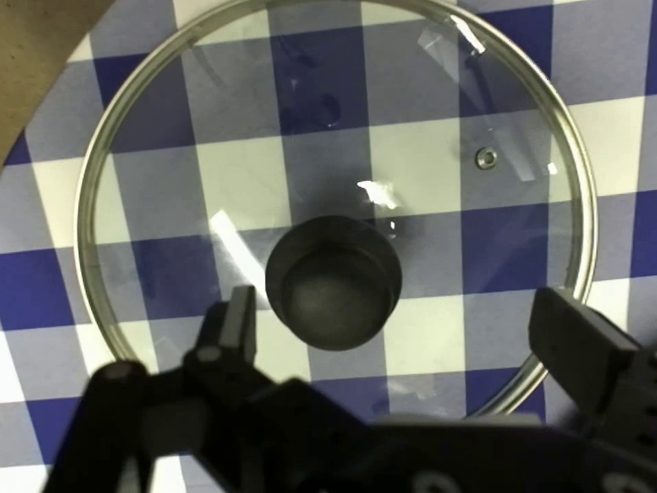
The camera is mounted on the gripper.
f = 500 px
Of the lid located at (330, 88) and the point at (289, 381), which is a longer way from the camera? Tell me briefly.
The lid located at (330, 88) is farther.

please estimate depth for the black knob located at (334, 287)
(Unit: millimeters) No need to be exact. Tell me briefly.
185 millimeters or so.

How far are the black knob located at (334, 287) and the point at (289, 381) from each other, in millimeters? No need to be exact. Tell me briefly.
I'd say 86 millimeters.

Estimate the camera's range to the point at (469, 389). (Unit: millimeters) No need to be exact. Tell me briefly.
Its depth is about 264 millimeters.

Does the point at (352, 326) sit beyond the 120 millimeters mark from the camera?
Yes

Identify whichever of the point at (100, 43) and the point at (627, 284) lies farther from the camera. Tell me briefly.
That would be the point at (627, 284).

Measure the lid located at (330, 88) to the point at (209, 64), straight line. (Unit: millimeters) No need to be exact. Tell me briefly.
About 54 millimeters.

